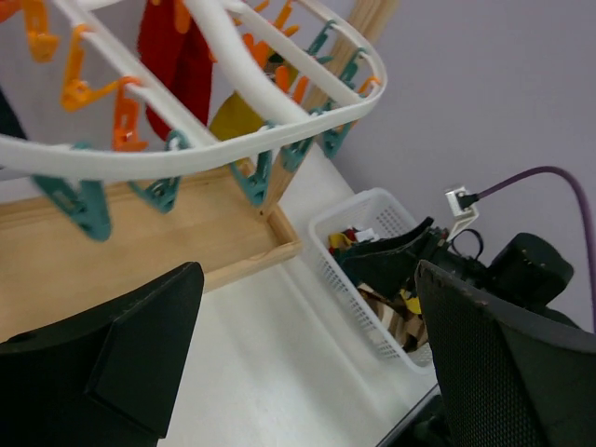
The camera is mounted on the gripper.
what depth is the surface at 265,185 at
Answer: 28.2 centimeters
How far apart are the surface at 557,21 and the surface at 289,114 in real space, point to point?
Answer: 58.0 centimeters
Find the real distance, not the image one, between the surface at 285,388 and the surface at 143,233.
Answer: 37.0 centimeters
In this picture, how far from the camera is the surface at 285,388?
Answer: 61.0 centimeters
